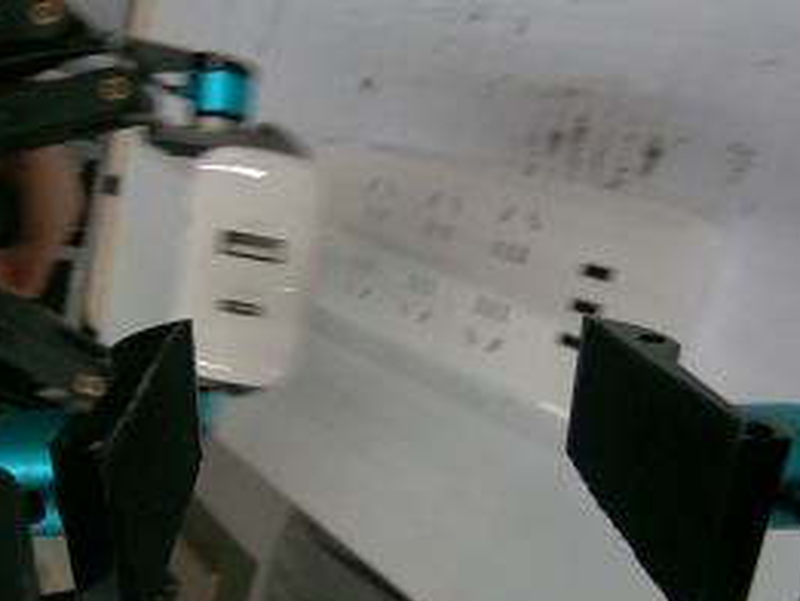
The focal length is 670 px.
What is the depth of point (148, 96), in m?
0.16
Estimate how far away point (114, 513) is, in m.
0.07
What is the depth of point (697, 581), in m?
0.07
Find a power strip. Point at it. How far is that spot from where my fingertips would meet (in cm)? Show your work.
Where the fingertips would meet: pixel (373, 406), depth ≈ 11.2 cm
Power strip: pixel (476, 252), depth ≈ 29.5 cm
Forward = object depth - fingertip depth = 29.5 - 11.2 = 18.3 cm
Right of the fingertips ≈ 6.0 cm
Down from the fingertips ≈ -5.7 cm
Total distance = √(forward² + right² + down²) = √(18.3² + 6.0² + (-5.7)²) = 20.1 cm
